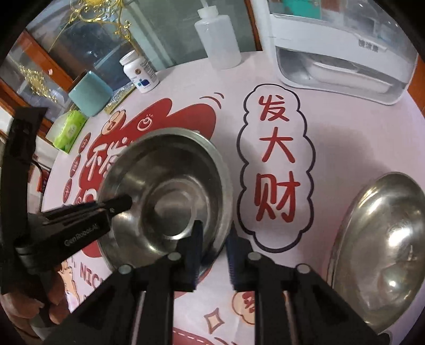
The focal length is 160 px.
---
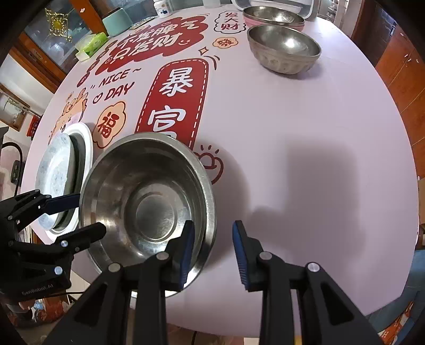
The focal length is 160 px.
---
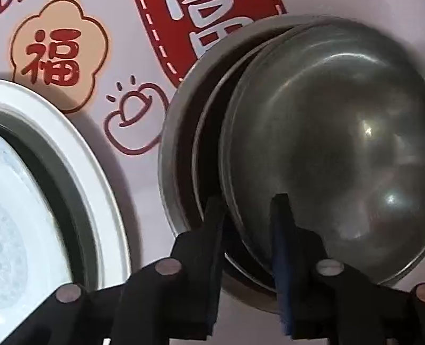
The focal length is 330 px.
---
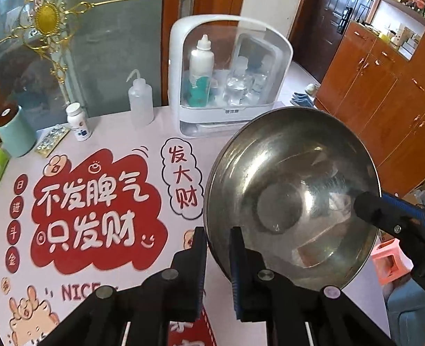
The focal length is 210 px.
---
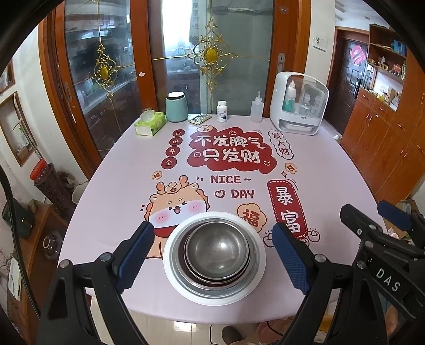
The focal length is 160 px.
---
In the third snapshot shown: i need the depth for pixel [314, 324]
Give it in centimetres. 7.0 centimeters
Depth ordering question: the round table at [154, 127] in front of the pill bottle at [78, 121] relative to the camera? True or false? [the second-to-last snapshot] False
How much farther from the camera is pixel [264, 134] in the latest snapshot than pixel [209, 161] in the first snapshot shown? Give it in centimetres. 56.2 centimeters
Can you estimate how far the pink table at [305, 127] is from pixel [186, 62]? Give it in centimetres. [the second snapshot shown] 22.2 centimeters
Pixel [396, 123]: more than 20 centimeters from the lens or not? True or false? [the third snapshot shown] False
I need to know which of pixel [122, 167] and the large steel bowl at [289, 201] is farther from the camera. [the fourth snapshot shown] Pixel [122, 167]
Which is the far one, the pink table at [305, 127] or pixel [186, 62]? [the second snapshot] Pixel [186, 62]
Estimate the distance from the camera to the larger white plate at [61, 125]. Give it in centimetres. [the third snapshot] 18.0 centimeters
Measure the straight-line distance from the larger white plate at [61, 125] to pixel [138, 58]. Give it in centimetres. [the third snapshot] 6.6 centimeters
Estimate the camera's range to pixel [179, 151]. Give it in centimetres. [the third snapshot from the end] 14.4 centimeters
